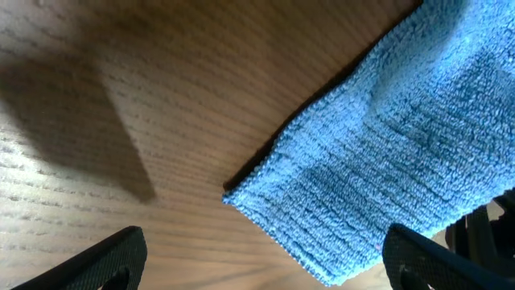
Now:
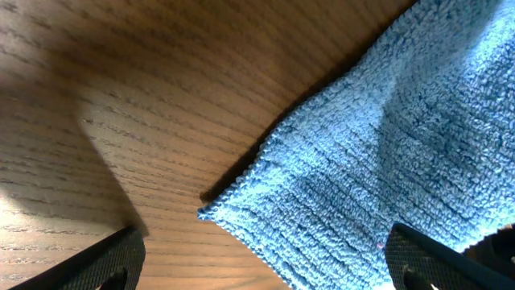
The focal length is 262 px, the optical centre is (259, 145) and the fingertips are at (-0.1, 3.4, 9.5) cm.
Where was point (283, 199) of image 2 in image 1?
[292, 187]
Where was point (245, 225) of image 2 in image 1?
[259, 210]
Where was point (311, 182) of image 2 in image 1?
[315, 172]
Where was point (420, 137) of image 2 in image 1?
[406, 133]
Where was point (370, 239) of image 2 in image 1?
[366, 219]
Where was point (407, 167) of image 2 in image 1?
[396, 159]
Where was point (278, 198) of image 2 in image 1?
[288, 186]
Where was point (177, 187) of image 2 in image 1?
[205, 176]
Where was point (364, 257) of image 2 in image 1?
[362, 234]
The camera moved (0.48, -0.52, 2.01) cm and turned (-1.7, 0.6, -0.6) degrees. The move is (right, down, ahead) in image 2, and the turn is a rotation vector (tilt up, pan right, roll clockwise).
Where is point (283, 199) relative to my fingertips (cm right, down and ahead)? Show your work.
Same point in image 1: (292, 187)
Lens distortion: small
Without the rotation = (292, 187) rotated by (1.7, -0.6, 0.6) degrees = (289, 179)
Shift in y = 179 - 199 = -20 px
Pixels from centre = 179 - 145 = 34 px
Depth = (focal length * move down - pixels from centre * move ahead) / shift = (262 * (-0.52) - 34 * 2.01) / (-20) = (-136.24 - 68.34) / (-20) = -204.58 / (-20) = 10.2 cm
Right of the camera = (x - centre x) * depth / focal length = (283 - 259) * 10.2 / 262 = 0.9 cm
Down from the camera = (y - centre y) * depth / focal length = (199 - 145) * 10.2 / 262 = 2.1 cm
Offset = (right, down, depth) - fingertips = (0.9, 2.1, 10.2) - (-0.1, 3.4, 9.5) = (1.0, -1.3, 0.7) cm
Between the fingers? maybe
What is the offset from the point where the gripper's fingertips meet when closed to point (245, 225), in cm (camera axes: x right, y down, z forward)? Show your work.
Same point in image 1: (259, 210)
Lens distortion: small
Without the rotation = (259, 210) rotated by (1.7, -0.6, 0.6) degrees = (256, 202)
Shift in y = 202 - 225 = -23 px
Pixels from centre = 202 - 145 = 57 px
Depth = (focal length * move down - pixels from centre * move ahead) / shift = (262 * (-0.52) - 57 * 2.01) / (-23) = (-136.24 - 114.57) / (-23) = -250.81 / (-23) = 10.9 cm
Right of the camera = (x - centre x) * depth / focal length = (245 - 259) * 10.9 / 262 = -0.6 cm
Down from the camera = (y - centre y) * depth / focal length = (225 - 145) * 10.9 / 262 = 3.3 cm
Offset = (right, down, depth) - fingertips = (-0.6, 3.3, 10.9) - (-0.1, 3.4, 9.5) = (-0.5, -0.1, 1.4) cm
Between the fingers? maybe
